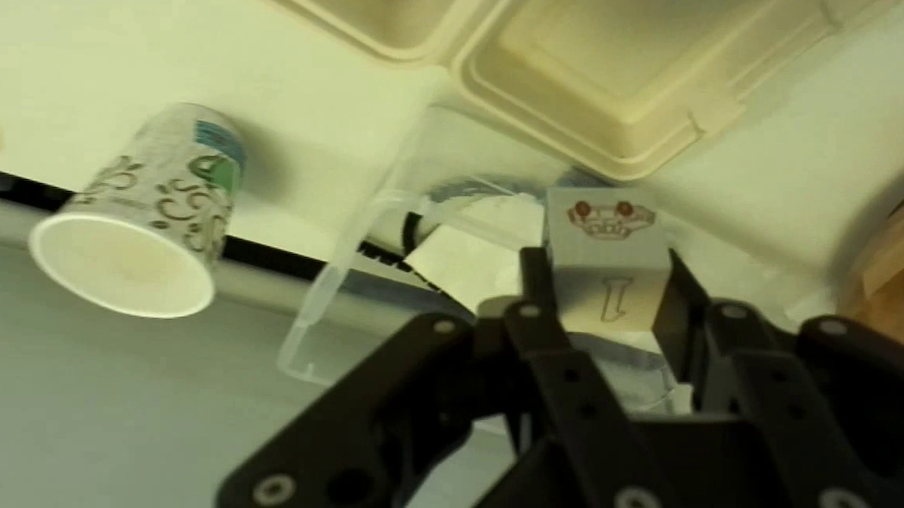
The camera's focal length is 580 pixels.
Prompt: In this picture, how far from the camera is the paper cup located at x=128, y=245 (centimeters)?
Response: 32.5cm.

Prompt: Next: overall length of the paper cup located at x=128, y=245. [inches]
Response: 4.9in.

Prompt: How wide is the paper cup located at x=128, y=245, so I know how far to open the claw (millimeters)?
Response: 85mm.

